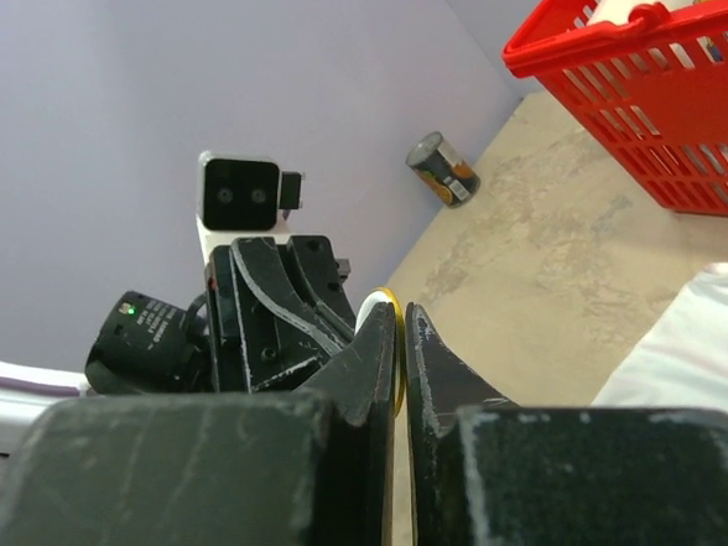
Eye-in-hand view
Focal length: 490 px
<question>Where does the fabric at pixel (716, 353) sit, left or right, with respect to the gripper?
Options: right | left</question>
<answer>right</answer>
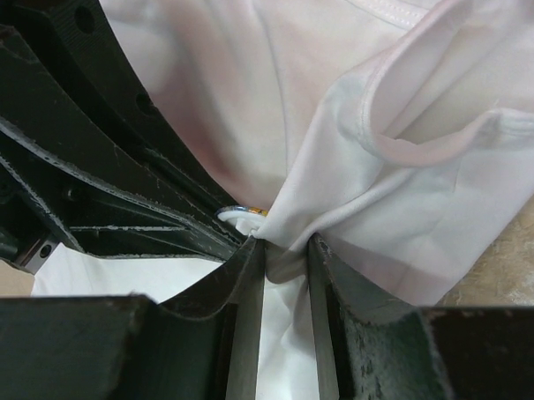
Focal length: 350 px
<question>Where does the cloth at pixel (385, 114) sit, left or right, with respect to the gripper?
Options: right | left</question>
<answer>right</answer>
